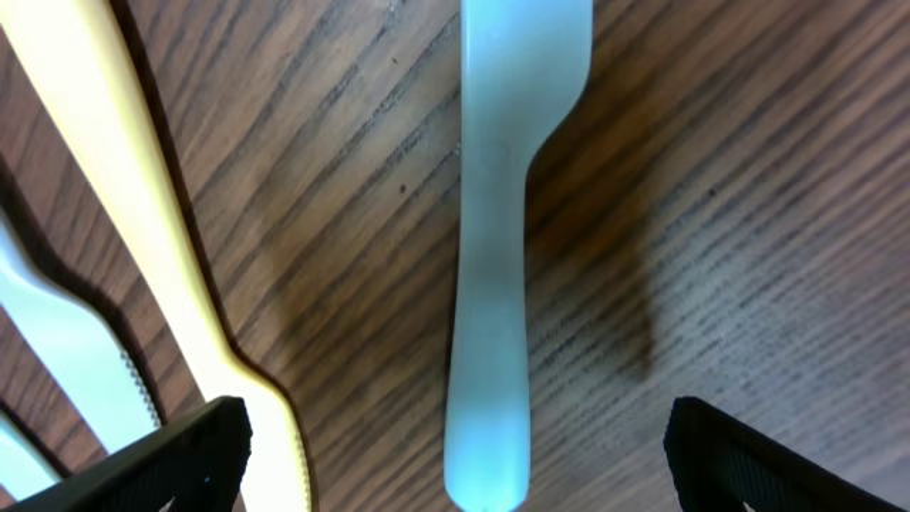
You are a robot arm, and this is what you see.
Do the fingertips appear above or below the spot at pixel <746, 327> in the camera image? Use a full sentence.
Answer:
The fingertips appear below the spot at pixel <746, 327> in the camera image.
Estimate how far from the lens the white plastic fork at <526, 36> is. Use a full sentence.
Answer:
The camera is separated from the white plastic fork at <526, 36> by 83 mm.
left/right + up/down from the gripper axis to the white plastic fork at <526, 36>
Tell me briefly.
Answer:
You'd move 14 mm right and 72 mm up.
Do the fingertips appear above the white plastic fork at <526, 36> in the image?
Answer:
No.
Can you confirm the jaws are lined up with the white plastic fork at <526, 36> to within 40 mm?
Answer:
No
